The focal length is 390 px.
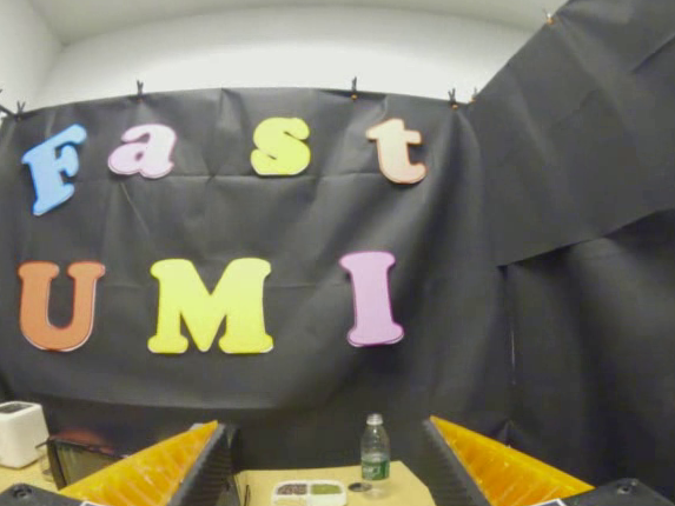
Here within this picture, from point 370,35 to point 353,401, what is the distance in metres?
2.093

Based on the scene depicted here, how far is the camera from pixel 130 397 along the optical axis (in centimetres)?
87.0

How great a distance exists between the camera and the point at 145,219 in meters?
1.053

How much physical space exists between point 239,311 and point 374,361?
0.416m

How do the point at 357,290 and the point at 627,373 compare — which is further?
the point at 357,290

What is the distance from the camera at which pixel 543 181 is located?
0.954 meters

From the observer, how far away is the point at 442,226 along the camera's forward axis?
3.969 ft

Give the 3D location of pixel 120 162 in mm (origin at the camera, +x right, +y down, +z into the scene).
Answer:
(-698, -347, 1061)

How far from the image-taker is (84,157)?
104.0 cm

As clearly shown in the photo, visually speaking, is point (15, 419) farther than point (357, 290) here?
No

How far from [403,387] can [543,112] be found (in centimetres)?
101.4

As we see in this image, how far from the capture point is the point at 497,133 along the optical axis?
1.191 m

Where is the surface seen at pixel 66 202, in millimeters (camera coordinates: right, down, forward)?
(-858, -199, 978)

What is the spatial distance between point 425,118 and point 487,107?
0.812ft

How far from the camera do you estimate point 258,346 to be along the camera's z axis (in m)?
1.001

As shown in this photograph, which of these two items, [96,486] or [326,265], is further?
[326,265]

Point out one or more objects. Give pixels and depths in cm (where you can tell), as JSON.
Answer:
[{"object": "water bottle", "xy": [375, 448]}, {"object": "oven", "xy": [78, 458], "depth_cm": 45.5}, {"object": "divided dish", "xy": [308, 495], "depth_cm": 63.8}]

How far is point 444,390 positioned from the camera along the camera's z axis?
1.039 m
